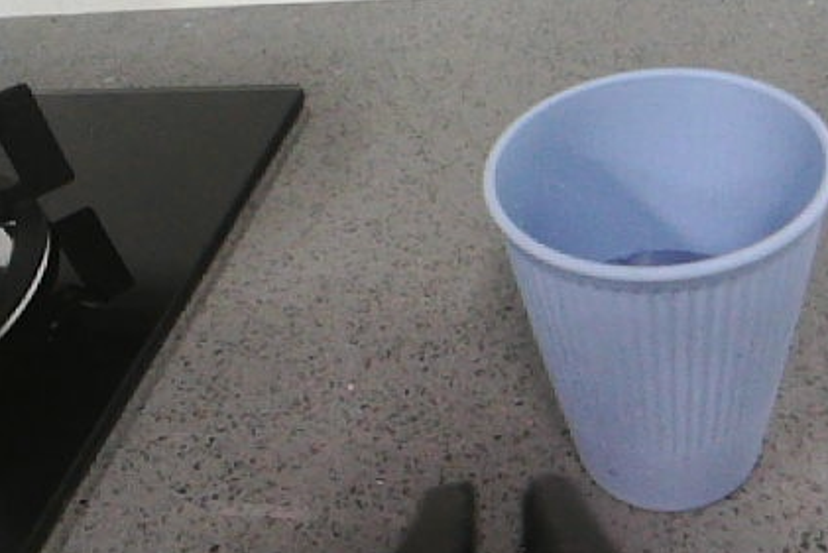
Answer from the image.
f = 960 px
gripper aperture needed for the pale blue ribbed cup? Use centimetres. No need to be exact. 7 cm.
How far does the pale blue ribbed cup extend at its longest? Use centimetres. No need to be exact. 11 cm.
